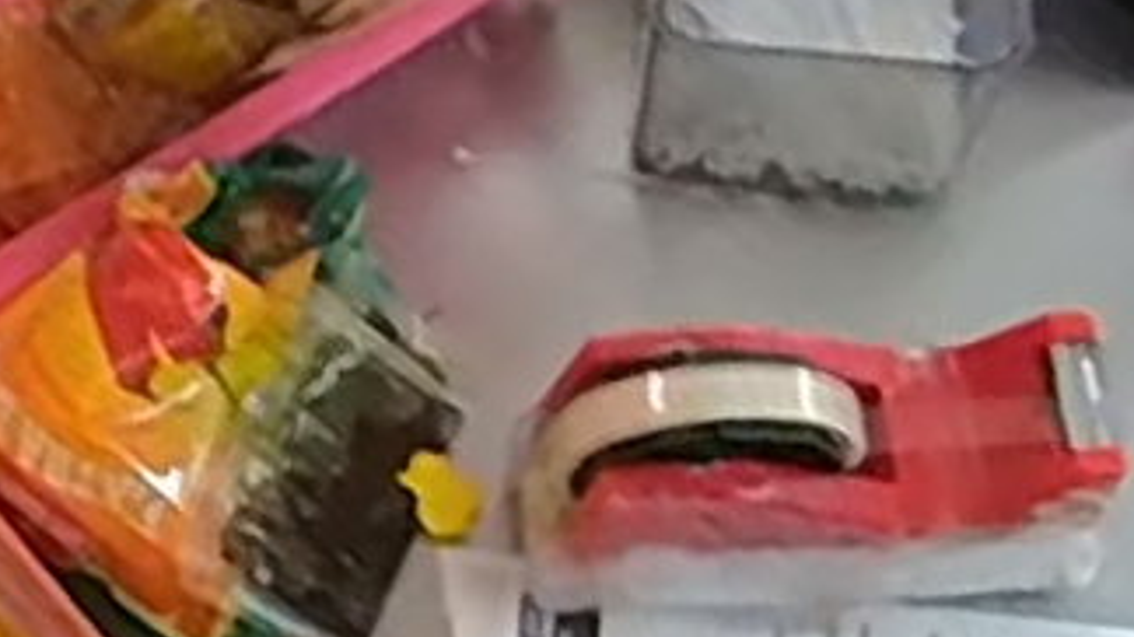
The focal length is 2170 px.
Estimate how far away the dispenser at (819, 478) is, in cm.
61.1
